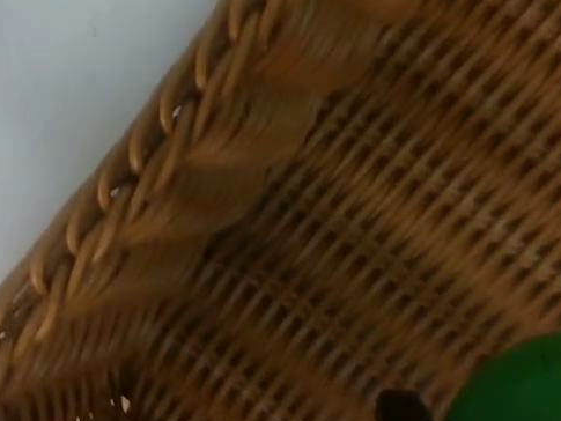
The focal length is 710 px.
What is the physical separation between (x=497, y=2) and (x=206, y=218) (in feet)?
0.319

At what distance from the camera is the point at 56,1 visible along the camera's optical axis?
0.220 metres

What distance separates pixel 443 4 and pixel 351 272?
0.077 meters

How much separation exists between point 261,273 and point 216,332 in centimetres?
2.2

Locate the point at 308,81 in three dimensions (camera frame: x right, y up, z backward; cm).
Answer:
(0.8, 3.5, -19.6)

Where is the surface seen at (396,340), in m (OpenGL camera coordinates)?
(0.033, -0.037, -0.202)

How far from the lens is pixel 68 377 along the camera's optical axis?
0.634 feet

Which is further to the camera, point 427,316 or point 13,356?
point 427,316

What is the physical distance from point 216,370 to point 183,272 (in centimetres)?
3.1

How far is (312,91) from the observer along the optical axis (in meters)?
0.199

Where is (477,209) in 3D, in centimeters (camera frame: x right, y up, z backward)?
(5.4, 0.0, -19.8)

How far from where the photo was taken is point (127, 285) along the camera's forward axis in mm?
192

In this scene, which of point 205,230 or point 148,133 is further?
point 205,230

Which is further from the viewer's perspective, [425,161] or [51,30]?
[51,30]

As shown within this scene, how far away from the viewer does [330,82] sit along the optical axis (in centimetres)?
19.9

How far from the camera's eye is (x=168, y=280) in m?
0.204

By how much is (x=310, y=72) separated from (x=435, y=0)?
3.9cm

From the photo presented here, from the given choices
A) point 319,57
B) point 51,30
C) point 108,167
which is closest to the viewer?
point 108,167

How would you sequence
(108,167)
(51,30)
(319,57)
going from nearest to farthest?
1. (108,167)
2. (319,57)
3. (51,30)

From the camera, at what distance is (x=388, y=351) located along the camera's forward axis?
20.2 centimetres

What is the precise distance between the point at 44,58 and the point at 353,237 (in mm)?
110

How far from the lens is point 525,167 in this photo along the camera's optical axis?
19.5cm

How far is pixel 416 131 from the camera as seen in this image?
0.198 m
